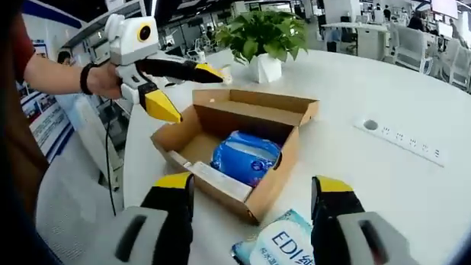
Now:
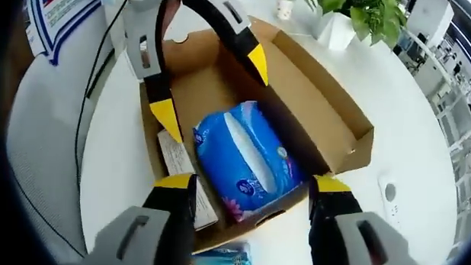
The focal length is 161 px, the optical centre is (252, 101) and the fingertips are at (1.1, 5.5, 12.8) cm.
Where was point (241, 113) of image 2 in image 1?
[232, 137]
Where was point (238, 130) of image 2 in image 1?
[236, 144]
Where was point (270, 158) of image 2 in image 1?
[261, 145]
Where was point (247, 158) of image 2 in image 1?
[249, 152]
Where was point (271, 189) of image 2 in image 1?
[271, 157]
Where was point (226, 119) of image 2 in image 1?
[226, 143]
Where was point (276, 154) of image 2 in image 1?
[263, 142]
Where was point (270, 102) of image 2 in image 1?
[245, 124]
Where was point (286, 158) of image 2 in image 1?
[269, 141]
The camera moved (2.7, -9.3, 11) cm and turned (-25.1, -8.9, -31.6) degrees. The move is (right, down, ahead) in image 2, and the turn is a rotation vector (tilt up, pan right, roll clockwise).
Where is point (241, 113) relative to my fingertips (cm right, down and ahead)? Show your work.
Match in image 1: (232, 137)
Lens distortion: small
Without the rotation = (232, 137) rotated by (25.1, 8.9, 31.6) degrees = (260, 60)
Shift in y = 60 - 113 = -53 px
Pixels from centre = 60 - 101 = -41 px
Depth = (focal length · move down - pixels from centre · move ahead) / shift = (161 · (-9.3) - (-41) · 11) / (-53) = (-1497.3 - (-451)) / (-53) = -1046.3 / (-53) = 19.7 cm
Right of the camera = (x - centre x) · depth / focal length = (241 - 252) · 19.7 / 161 = -1.3 cm
Down from the camera = (y - centre y) · depth / focal length = (113 - 101) · 19.7 / 161 = 1.5 cm
Offset = (right, down, depth) - fingertips = (-1.3, 1.5, 19.7) - (1.1, 5.5, 12.8) = (-2.4, -4.0, 6.9) cm
Between the fingers? no
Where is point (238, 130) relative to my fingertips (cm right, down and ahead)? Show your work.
Match in image 1: (236, 144)
Lens distortion: small
Without the rotation = (236, 144) rotated by (25.1, 8.9, 31.6) degrees = (260, 68)
Shift in y = 68 - 130 = -62 px
Pixels from centre = 68 - 101 = -33 px
Depth = (focal length · move down - pixels from centre · move ahead) / shift = (161 · (-9.3) - (-33) · 11) / (-62) = (-1497.3 - (-363)) / (-62) = -1134.3 / (-62) = 18.3 cm
Right of the camera = (x - centre x) · depth / focal length = (238 - 252) · 18.3 / 161 = -1.6 cm
Down from the camera = (y - centre y) · depth / focal length = (130 - 101) · 18.3 / 161 = 3.3 cm
Offset = (right, down, depth) - fingertips = (-1.6, 3.3, 18.3) - (1.1, 5.5, 12.8) = (-2.7, -2.2, 5.5) cm
Between the fingers? no
